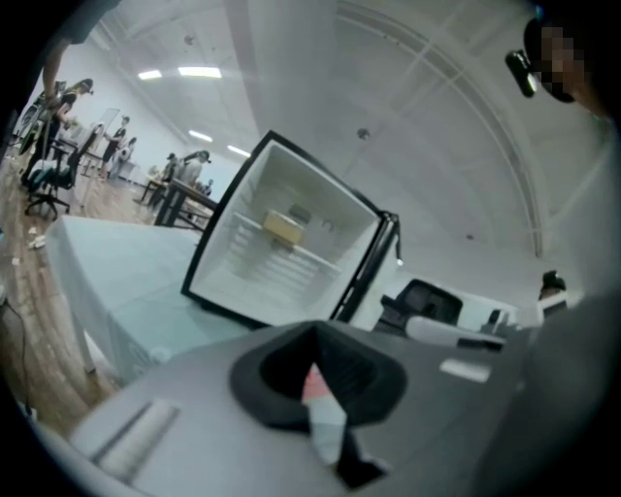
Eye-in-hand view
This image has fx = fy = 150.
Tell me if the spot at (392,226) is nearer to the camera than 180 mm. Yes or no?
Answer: No.
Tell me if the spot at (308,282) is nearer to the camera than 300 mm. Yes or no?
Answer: No.
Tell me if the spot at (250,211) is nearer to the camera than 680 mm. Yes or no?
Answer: Yes.
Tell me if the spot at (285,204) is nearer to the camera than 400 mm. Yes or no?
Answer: No.
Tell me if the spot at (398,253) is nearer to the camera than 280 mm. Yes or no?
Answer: No.
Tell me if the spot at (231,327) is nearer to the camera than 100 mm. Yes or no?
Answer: No.
